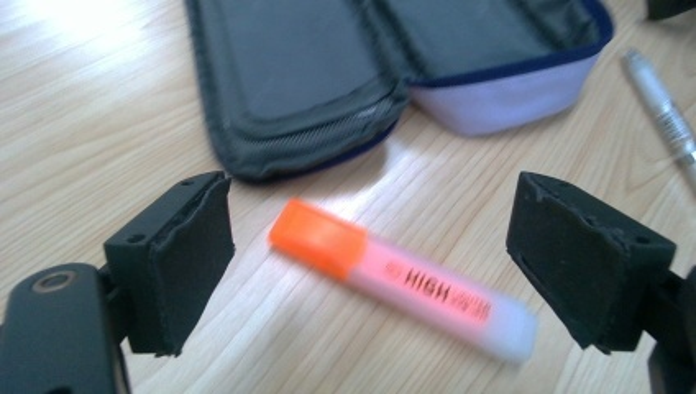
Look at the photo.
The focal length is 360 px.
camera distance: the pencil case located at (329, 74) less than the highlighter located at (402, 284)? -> nope
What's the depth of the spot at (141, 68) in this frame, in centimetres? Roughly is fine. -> approx. 21cm
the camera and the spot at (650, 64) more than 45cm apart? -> nope
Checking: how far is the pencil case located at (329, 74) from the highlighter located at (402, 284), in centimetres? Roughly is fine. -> approx. 11cm
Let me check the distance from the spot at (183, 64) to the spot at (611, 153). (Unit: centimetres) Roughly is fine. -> approx. 26cm
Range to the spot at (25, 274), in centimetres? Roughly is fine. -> approx. 15cm
